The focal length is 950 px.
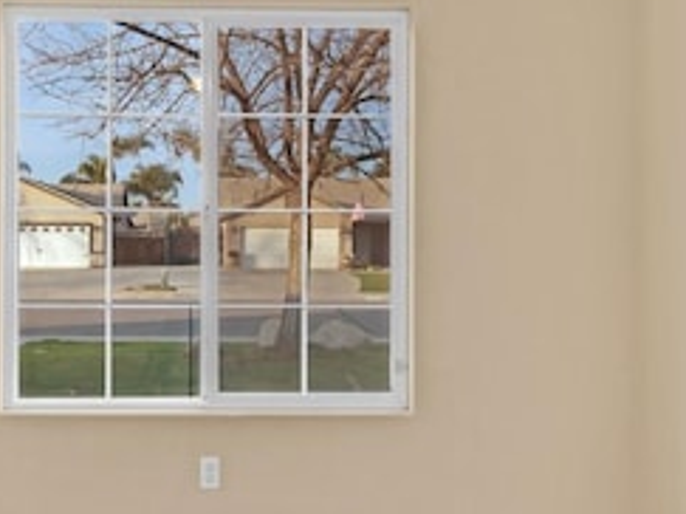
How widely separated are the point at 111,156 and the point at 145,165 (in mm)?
128

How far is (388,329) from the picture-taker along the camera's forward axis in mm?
3597

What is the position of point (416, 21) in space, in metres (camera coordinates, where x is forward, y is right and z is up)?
(3.53, 0.25, 0.86)

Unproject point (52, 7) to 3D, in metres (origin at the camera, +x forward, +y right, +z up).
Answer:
(3.32, -1.05, 0.91)

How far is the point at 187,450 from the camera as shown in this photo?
341 cm

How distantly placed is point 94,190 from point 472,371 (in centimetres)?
153

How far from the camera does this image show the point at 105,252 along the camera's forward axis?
11.2 ft

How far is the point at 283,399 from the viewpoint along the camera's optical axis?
11.5 feet

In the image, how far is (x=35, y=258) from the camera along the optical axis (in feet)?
11.1

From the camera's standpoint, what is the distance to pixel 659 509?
3533 millimetres

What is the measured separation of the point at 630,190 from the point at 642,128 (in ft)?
0.75

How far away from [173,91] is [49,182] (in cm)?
57

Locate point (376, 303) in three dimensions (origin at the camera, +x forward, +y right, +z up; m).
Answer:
(3.59, 0.11, -0.17)

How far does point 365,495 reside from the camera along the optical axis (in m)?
3.51

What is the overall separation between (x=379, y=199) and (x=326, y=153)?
0.86 feet

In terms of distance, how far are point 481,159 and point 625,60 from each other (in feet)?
2.11

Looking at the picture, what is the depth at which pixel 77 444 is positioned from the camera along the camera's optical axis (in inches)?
132

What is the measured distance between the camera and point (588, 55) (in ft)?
11.9
